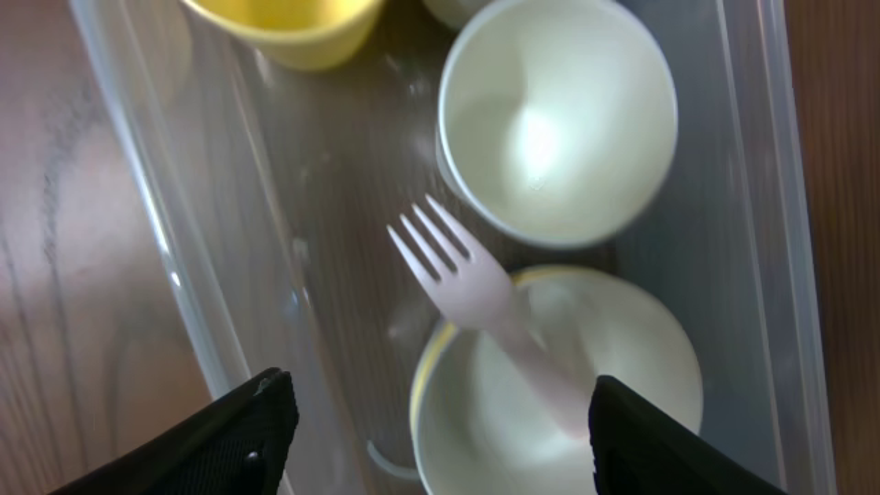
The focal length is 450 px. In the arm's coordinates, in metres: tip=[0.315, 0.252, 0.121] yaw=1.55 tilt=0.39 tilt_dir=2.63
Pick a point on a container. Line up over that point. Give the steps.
Container: at (282, 157)
Where the gripper would land: (386, 292)
Offset right in the image ≈ -0.049 m
Offset up in the image ≈ 0.065 m
Image right, in the arm's axes = (cos(yaw), sin(yaw)) = (cos(1.55), sin(1.55)) = (0.021, 1.000)
Image up, in the arm's axes = (-sin(yaw), cos(yaw)) = (-1.000, 0.021)
Move = offset right × image right + offset up × image up = -0.049 × (0.021, 1.000) + 0.065 × (-1.000, 0.021) = (-0.066, -0.048) m
New position = tip + move = (0.315, 0.252) + (-0.066, -0.048) = (0.249, 0.204) m
Length of the move = √((-0.066)² + (-0.048)²) = 0.082 m
Lined up before the move (within 0.02 m)? 0.082 ≥ 0.02, so no
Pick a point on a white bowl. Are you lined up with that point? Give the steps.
White bowl: at (539, 121)
Where the gripper would land: (386, 292)
Offset right in the image ≈ 0.073 m
Offset up in the image ≈ 0.085 m
Image right, in the arm's axes = (cos(yaw), sin(yaw)) = (cos(1.55), sin(1.55)) = (0.021, 1.000)
Image up, in the arm's axes = (-sin(yaw), cos(yaw)) = (-1.000, 0.021)
Move = offset right × image right + offset up × image up = 0.073 × (0.021, 1.000) + 0.085 × (-1.000, 0.021) = (-0.083, 0.075) m
New position = tip + move = (0.315, 0.252) + (-0.083, 0.075) = (0.232, 0.327) m
Length of the move = √((-0.083)² + 0.075²) = 0.112 m
Lined up (within 0.02 m)? 0.112 ≥ 0.02, so no
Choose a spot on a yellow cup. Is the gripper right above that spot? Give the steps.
Yellow cup: at (310, 33)
Where the gripper would land: (386, 292)
Offset right in the image ≈ -0.028 m
Offset up in the image ≈ 0.087 m
Image right, in the arm's axes = (cos(yaw), sin(yaw)) = (cos(1.55), sin(1.55)) = (0.021, 1.000)
Image up, in the arm's axes = (-sin(yaw), cos(yaw)) = (-1.000, 0.021)
Move = offset right × image right + offset up × image up = -0.028 × (0.021, 1.000) + 0.087 × (-1.000, 0.021) = (-0.088, -0.026) m
New position = tip + move = (0.315, 0.252) + (-0.088, -0.026) = (0.227, 0.226) m
Length of the move = √((-0.088)² + (-0.026)²) = 0.092 m
Lined up (within 0.02 m)? 0.092 ≥ 0.02, so no
